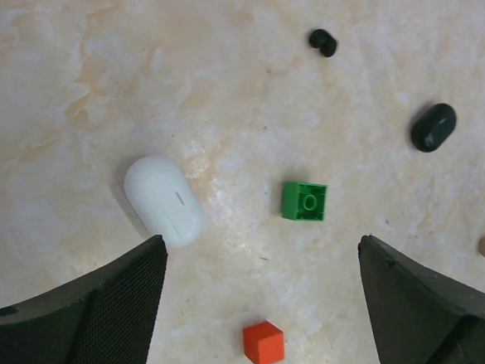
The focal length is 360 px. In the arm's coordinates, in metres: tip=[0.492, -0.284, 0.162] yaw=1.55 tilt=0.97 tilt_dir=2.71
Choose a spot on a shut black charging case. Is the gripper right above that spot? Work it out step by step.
Shut black charging case: at (434, 126)
Where the gripper would land: (182, 224)
Gap right in the image ≈ 0.276 m
Gap up in the image ≈ 0.095 m
Image right, in the arm's axes = (cos(yaw), sin(yaw)) = (cos(1.55), sin(1.55)) = (0.021, 1.000)
Image up, in the arm's axes = (-sin(yaw), cos(yaw)) = (-1.000, 0.021)
Move = gap right × image right + gap up × image up = 0.276 × (0.021, 1.000) + 0.095 × (-1.000, 0.021) = (-0.089, 0.278) m
Goal = tip + move = (0.492, -0.284) + (-0.089, 0.278) = (0.403, -0.006) m
Distance to move = √((-0.089)² + 0.278²) = 0.292 m
Lined up (within 0.02 m)? 0.292 ≥ 0.02, so no
